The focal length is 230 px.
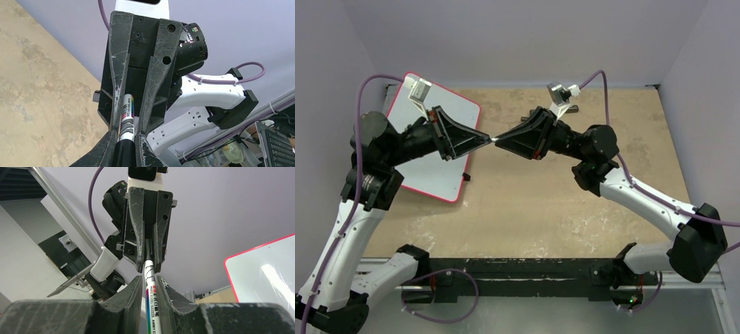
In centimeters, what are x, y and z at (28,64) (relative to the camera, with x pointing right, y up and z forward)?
(-37.3, 5.8, 70.0)

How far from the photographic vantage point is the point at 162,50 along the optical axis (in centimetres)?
20.7

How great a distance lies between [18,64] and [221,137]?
0.764 m

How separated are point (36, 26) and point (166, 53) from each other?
0.786 metres

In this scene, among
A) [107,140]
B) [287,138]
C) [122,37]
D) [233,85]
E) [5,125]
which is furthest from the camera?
[287,138]

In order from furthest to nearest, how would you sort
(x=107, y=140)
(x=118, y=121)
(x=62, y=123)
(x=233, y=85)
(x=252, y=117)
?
(x=252, y=117), (x=62, y=123), (x=233, y=85), (x=118, y=121), (x=107, y=140)

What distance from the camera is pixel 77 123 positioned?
701mm

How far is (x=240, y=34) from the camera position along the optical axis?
743 mm

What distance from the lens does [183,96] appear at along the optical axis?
39.5 centimetres

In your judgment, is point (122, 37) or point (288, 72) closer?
point (122, 37)

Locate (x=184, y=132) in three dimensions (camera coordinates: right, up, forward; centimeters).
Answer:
(9.1, -12.1, 56.2)

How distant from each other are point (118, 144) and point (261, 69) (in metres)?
0.751

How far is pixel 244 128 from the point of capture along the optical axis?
2.747ft

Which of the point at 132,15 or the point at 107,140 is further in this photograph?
the point at 132,15

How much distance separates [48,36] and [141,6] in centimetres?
72.3

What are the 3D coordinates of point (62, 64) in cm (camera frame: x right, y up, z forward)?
(-30.6, 6.8, 81.7)

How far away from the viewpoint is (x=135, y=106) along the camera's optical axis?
0.675 ft

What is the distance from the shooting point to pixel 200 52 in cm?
31.0

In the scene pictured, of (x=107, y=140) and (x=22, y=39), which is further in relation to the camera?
(x=22, y=39)

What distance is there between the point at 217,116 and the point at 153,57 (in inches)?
14.57

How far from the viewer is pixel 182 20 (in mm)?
764

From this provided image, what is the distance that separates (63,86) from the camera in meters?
0.750

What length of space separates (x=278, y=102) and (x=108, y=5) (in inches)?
26.17
